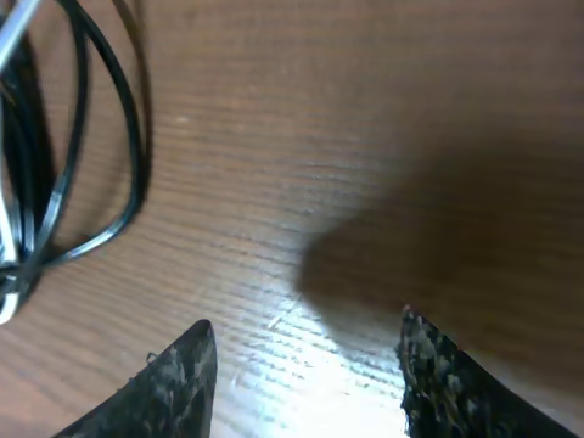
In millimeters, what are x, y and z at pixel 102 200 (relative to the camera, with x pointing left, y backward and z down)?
(71, -150, -7)

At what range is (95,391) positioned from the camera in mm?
156

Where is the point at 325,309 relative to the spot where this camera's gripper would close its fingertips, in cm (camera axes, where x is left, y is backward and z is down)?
(-0.9, -2.2, -0.8)

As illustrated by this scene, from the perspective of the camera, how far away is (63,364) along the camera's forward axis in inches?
6.40

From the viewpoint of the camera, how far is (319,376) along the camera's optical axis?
11.9cm

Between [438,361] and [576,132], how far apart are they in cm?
6.3

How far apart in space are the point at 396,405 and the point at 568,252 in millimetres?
60

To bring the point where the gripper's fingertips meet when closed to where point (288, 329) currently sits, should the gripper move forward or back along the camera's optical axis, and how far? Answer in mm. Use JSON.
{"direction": "forward", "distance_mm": 27}

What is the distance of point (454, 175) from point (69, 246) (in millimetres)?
144

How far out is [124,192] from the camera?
5.70 inches

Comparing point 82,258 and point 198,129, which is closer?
point 198,129

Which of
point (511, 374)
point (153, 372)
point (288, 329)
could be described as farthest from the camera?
point (288, 329)

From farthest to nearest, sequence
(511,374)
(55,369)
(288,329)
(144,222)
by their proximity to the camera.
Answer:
(55,369)
(144,222)
(288,329)
(511,374)

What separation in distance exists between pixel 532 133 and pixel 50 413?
0.668ft

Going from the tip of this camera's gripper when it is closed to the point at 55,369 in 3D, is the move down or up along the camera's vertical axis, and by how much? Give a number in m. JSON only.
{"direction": "down", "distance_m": 0.028}

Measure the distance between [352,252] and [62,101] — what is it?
128 mm

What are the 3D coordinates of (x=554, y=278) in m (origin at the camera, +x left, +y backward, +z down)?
(-0.063, -0.094, 0.014)

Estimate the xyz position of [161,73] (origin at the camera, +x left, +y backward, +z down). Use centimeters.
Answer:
(4.5, -13.7, -5.0)

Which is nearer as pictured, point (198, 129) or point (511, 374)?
point (511, 374)

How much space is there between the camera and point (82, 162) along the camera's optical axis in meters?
0.15

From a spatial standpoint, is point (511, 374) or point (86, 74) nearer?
point (511, 374)

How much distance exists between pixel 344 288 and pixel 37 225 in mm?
127

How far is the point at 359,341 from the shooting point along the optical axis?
11.3 centimetres

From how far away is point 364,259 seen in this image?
0.367 ft

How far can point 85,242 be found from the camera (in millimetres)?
147

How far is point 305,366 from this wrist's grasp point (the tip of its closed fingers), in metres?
0.03

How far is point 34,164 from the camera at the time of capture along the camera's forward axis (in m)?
0.16
